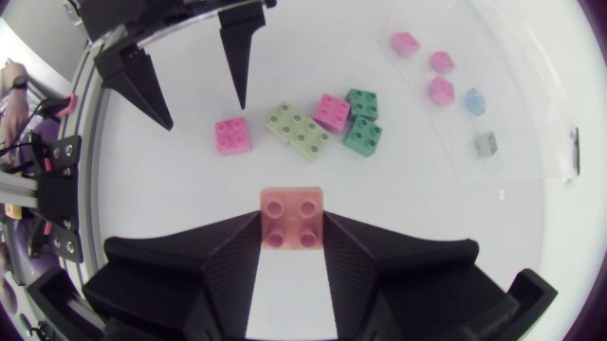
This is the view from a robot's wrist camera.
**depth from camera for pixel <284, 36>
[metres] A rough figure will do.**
~0.25 metres.

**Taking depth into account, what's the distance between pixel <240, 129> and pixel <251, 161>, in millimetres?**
~35 millimetres.

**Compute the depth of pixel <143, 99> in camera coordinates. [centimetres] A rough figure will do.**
~14 centimetres.

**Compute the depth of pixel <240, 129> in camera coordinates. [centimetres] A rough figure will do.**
~20 centimetres.

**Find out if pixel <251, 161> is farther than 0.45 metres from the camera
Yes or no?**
No.

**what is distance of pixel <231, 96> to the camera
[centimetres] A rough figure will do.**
~23 centimetres.

